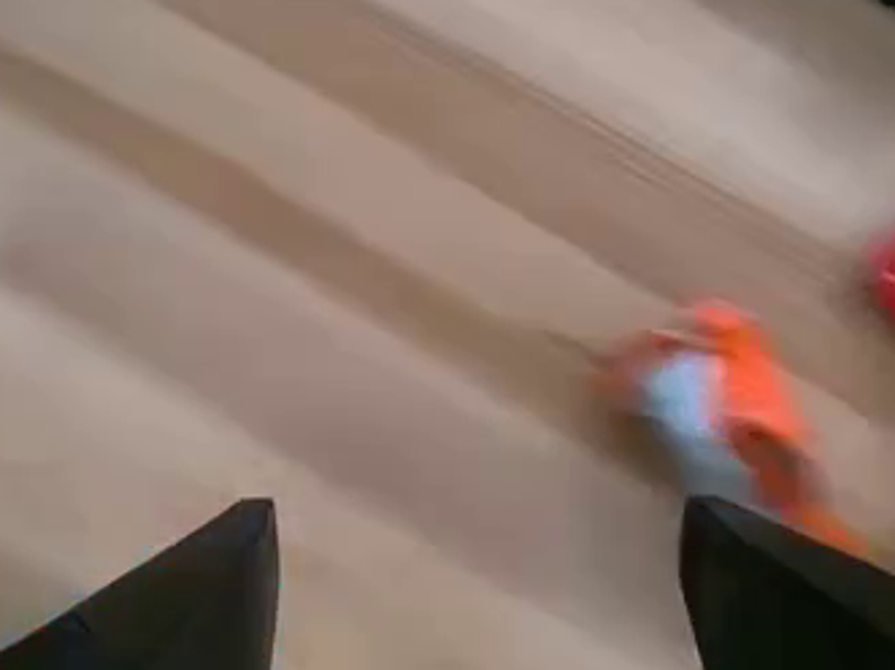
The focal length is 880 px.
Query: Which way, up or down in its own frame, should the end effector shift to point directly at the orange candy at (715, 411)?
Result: down
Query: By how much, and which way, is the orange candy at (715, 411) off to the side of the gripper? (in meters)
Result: 0.064 meters right
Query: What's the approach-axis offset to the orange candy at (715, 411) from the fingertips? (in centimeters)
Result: 10.4 centimeters
